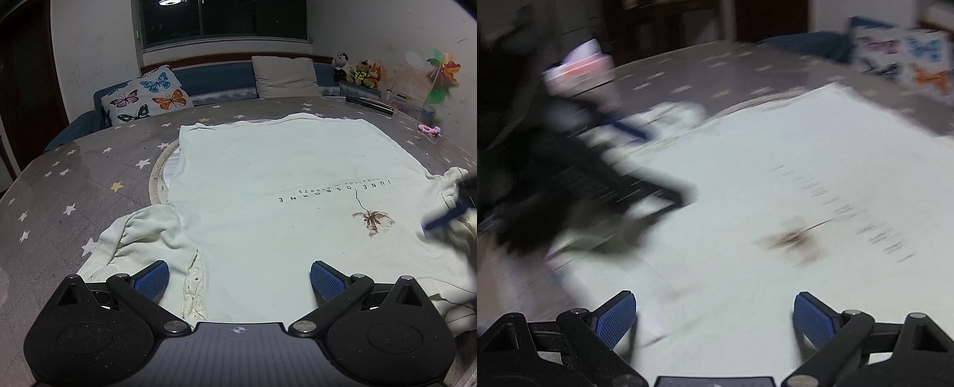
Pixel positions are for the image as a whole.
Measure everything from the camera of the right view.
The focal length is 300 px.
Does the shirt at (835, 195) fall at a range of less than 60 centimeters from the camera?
Yes

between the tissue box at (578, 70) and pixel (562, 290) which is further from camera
tissue box at (578, 70)

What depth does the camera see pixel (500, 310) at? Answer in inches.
6.7

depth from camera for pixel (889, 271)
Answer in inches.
6.8

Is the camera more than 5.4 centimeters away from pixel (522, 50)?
Yes

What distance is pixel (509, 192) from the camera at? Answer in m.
0.178

